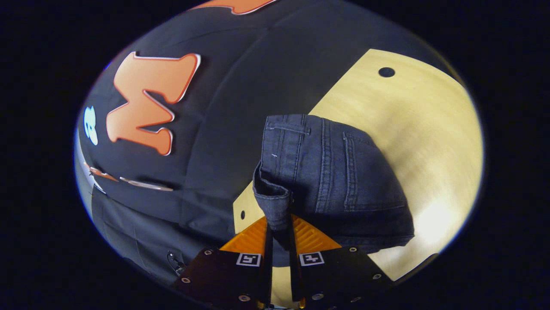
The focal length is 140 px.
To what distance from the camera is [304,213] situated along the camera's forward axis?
5.17 inches

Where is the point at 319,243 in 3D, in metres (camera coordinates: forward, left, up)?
(0.078, -0.032, -0.069)

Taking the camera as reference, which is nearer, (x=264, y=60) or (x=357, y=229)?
(x=357, y=229)

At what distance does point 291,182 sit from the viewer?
0.131m

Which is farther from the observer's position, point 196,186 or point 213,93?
point 196,186

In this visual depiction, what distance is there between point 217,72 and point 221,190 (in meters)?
0.629

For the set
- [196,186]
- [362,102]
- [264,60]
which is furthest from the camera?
[196,186]

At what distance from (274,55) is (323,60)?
0.155 metres

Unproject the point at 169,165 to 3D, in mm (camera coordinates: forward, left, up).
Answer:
(413, 410, -30)

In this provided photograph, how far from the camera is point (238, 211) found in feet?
2.197

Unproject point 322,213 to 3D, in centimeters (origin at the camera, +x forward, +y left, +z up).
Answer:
(12.6, -4.8, -6.4)

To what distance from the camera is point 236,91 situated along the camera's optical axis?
0.301m

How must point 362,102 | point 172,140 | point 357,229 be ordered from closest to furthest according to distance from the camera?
1. point 357,229
2. point 362,102
3. point 172,140

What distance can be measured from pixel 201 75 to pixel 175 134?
0.686ft

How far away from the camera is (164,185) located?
51.3 centimetres

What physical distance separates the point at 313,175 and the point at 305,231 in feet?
0.201

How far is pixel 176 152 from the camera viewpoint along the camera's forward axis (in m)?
0.382

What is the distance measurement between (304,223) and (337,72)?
47.9 centimetres

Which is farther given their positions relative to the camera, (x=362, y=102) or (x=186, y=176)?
(x=186, y=176)

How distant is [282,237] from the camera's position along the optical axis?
111 millimetres

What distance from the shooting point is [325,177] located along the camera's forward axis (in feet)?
0.428

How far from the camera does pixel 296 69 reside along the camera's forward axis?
29.7 cm

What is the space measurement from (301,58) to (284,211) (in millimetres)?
395
